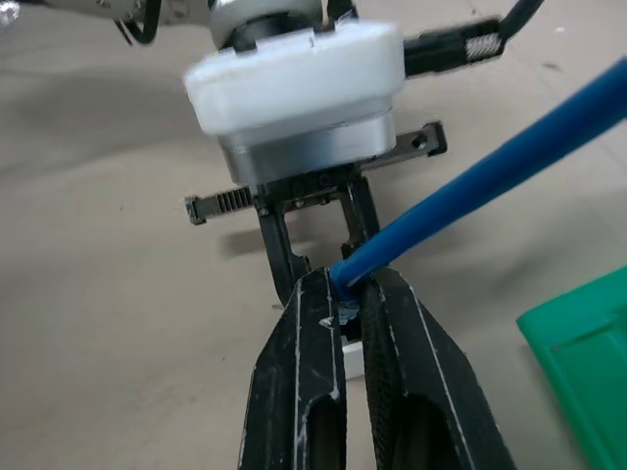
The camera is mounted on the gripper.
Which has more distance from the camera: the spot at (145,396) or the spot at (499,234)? the spot at (499,234)
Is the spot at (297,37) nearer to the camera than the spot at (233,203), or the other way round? the spot at (297,37)
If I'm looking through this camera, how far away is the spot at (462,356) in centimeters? roughly 6.6 centimetres
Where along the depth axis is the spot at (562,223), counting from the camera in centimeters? roughly 19.7 centimetres
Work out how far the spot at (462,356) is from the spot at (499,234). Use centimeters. roughly 14.7 centimetres
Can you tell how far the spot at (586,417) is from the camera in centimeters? roughly 12.8 centimetres
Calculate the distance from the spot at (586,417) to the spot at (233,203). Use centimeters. roughly 15.2 centimetres
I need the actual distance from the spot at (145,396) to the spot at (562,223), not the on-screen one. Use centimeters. roughly 21.4 centimetres
